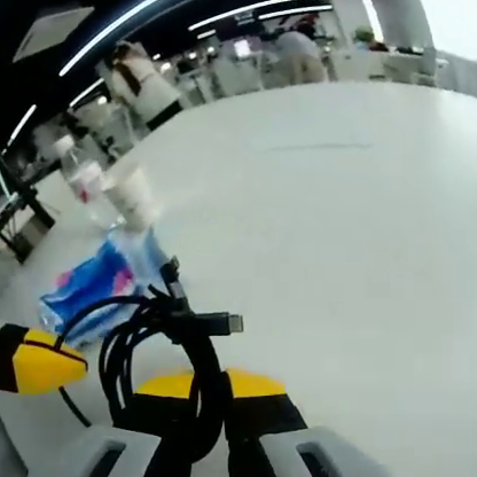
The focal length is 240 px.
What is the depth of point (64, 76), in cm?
316.3
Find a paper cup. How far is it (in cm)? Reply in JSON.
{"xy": [128, 193], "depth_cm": 30.4}
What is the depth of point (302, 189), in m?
0.267
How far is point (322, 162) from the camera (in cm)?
29.1
